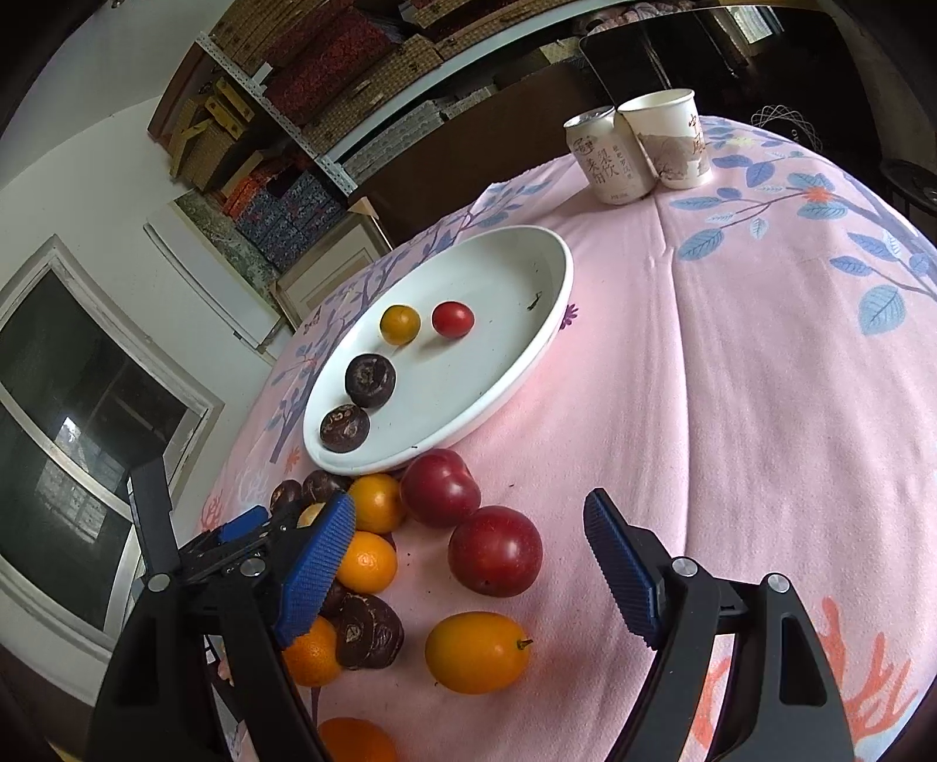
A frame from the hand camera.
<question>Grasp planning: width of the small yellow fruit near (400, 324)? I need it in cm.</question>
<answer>3.7 cm</answer>
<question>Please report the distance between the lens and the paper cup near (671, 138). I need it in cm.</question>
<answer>19.9 cm</answer>
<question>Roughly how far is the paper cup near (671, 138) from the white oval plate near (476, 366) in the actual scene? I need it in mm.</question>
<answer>248 mm</answer>
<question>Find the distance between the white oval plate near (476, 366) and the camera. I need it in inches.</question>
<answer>9.6 in</answer>
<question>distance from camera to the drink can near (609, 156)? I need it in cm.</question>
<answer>24.3 cm</answer>
